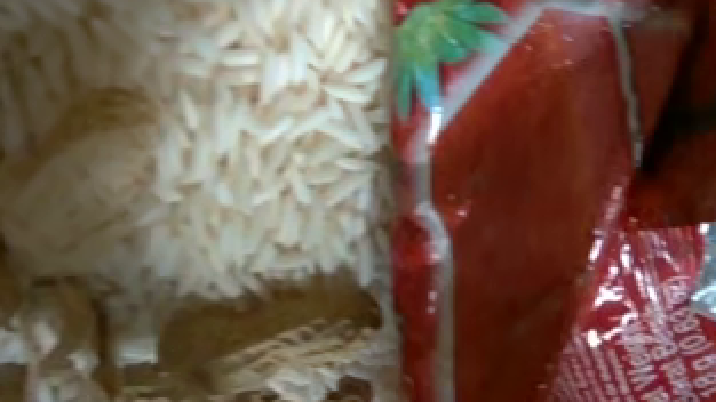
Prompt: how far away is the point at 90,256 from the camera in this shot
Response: Maybe 95 mm.

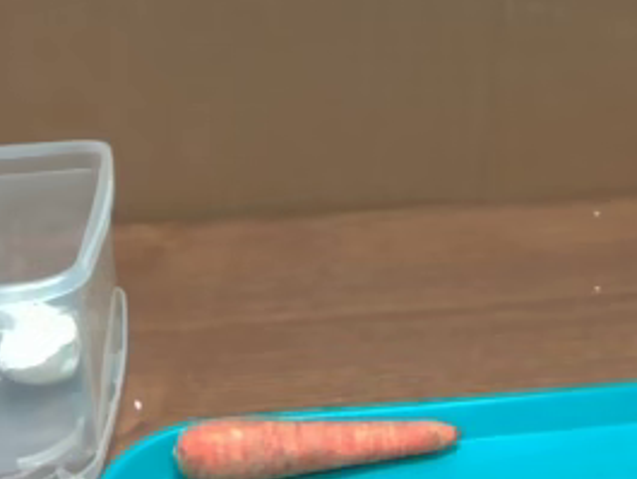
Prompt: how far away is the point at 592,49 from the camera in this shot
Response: Maybe 592 mm.

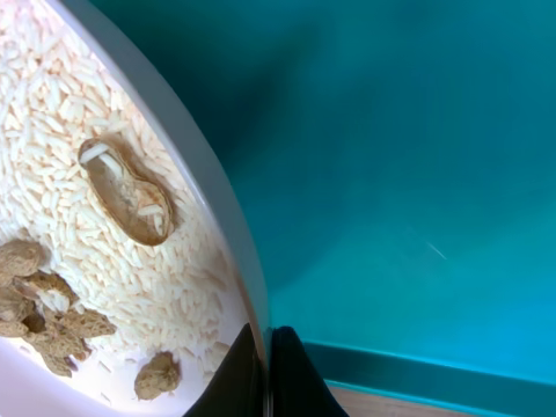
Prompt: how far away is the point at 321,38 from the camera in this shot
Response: Maybe 153 mm.

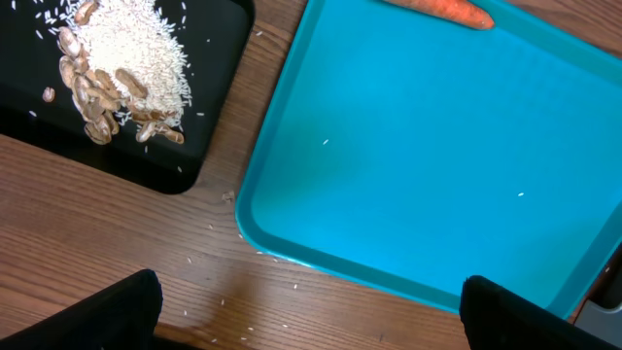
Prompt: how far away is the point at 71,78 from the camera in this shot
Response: Maybe 273 mm.

